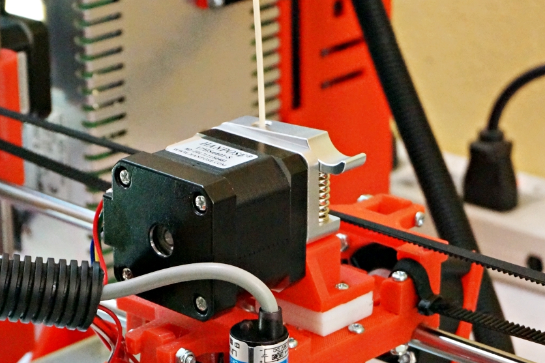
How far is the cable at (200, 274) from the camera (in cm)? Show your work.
Endpoints: (102, 288), (276, 301)
Physical span: about 5.1 cm
Span in pixels = sqrt((276 - 102)^2 + (301 - 288)^2) = 174 px
Focal length: about 2000 px
Distance = focal length * physical span / span in pixels = 2000 * 5.1 / 174 = 58.6 cm
